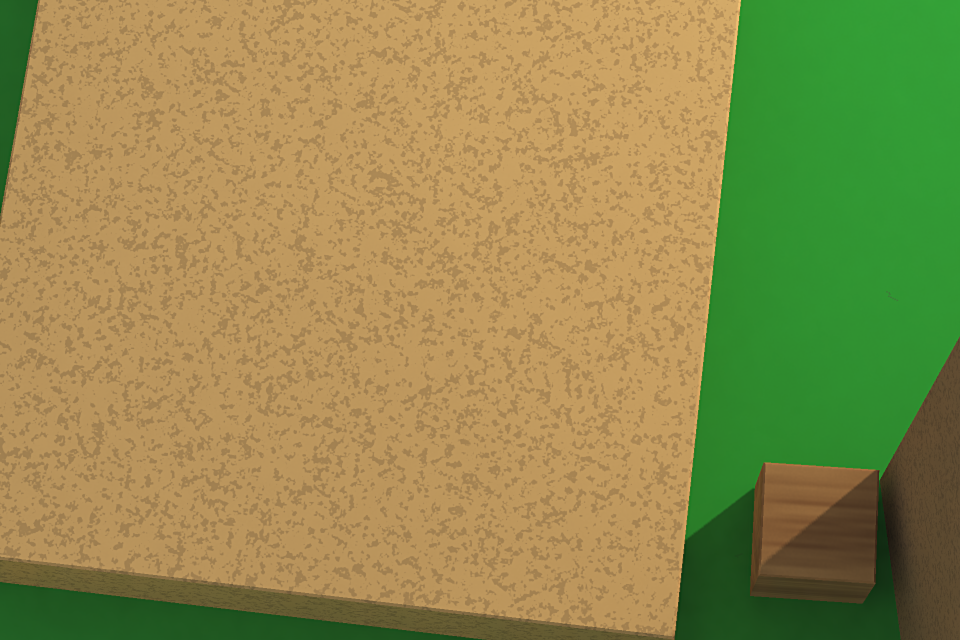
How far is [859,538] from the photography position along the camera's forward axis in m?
0.85

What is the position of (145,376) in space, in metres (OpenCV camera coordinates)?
(-0.103, 0.017, 0.863)

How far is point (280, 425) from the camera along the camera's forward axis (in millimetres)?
858

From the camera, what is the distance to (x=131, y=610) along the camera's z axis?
88.7 cm

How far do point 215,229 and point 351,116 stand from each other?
5.6 cm

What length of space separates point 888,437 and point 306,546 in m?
0.19

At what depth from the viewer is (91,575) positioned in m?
0.86

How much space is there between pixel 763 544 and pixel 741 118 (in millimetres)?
154

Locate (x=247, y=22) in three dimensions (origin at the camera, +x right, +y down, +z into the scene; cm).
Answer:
(-7.4, -9.5, 89.5)

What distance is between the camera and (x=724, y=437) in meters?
0.90

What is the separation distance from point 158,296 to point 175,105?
63mm

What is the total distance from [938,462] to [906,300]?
0.14 m

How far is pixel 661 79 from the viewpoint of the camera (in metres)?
0.89

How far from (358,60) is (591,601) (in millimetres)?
188

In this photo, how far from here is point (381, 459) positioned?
85.5 cm

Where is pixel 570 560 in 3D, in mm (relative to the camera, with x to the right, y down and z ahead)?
(27, 72, 846)

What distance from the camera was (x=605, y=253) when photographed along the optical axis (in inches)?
34.32

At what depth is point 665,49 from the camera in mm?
890
